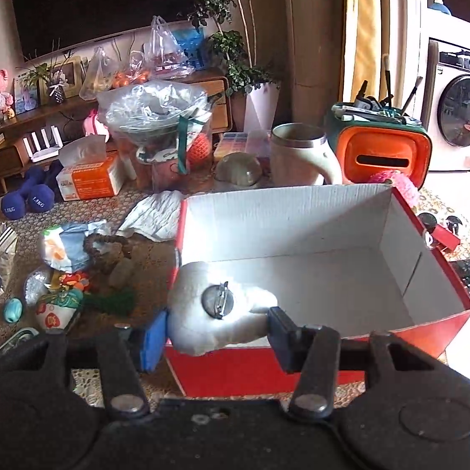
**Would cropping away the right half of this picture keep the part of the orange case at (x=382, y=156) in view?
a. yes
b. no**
b. no

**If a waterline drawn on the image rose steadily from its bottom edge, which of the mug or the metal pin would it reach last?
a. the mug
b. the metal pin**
a. the mug

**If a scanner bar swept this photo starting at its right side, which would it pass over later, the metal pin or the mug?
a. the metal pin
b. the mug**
a. the metal pin

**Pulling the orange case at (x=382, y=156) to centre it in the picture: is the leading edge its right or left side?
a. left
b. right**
a. left

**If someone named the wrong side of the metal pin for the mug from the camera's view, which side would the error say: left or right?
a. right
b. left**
b. left

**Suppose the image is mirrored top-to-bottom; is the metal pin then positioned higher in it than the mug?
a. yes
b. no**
a. yes

